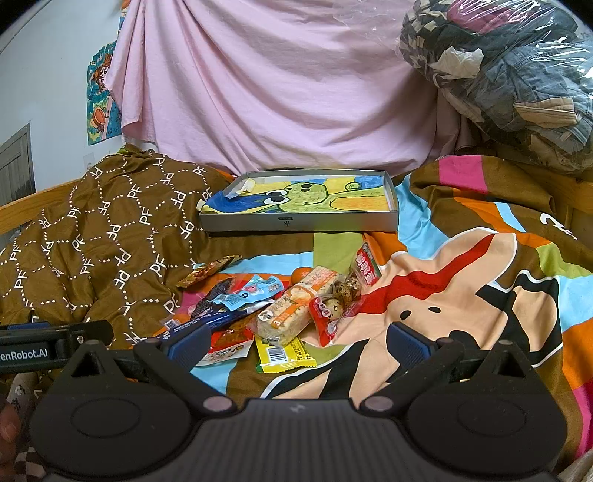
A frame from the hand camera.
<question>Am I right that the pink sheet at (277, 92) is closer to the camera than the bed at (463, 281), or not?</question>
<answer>No</answer>
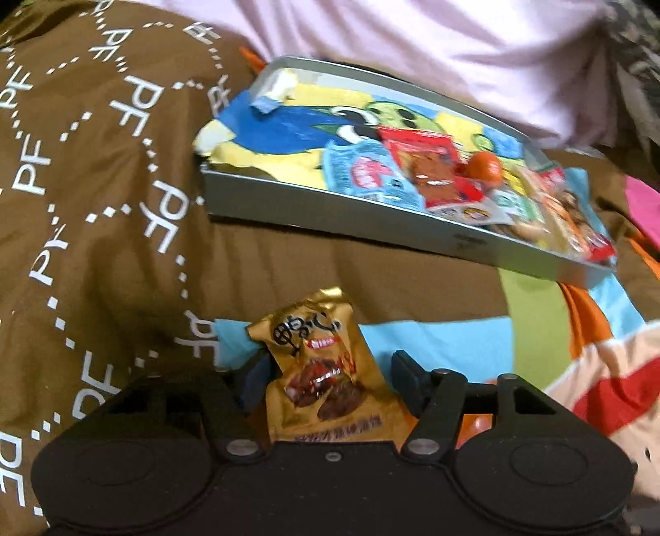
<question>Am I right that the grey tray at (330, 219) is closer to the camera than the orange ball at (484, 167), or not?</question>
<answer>Yes</answer>
